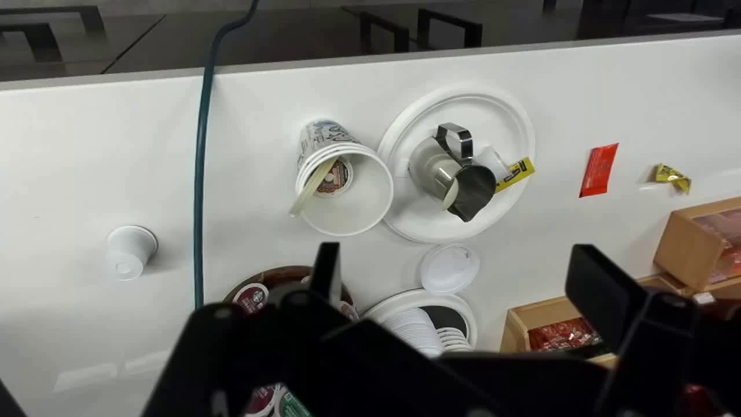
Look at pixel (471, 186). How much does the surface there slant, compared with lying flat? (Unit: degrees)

3°

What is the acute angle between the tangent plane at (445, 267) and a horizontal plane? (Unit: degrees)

2°

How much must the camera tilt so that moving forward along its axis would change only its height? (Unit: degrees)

34°

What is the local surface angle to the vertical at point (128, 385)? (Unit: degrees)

90°

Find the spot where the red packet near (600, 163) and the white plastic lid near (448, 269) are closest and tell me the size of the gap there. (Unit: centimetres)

18cm

